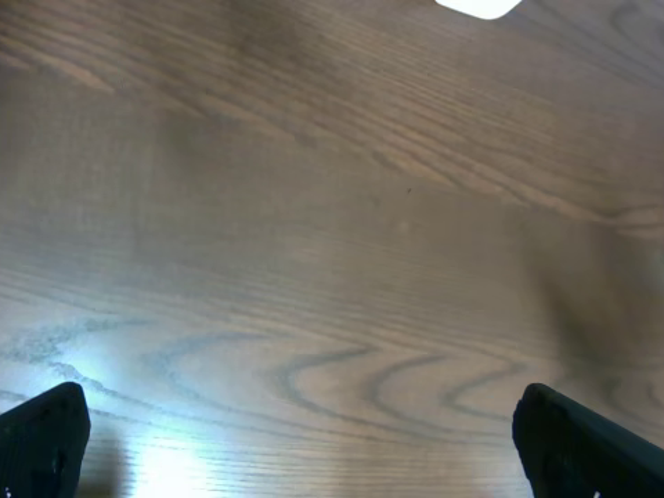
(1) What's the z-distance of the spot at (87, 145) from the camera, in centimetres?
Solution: about 35.5 cm
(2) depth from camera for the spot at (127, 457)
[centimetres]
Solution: about 36.9 cm
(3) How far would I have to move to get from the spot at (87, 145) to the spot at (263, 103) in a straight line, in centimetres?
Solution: about 15.7 cm
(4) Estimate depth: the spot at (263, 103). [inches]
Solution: about 16.2 in
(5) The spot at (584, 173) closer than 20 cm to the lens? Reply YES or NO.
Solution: NO
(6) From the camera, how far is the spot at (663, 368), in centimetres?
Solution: about 62.5 cm
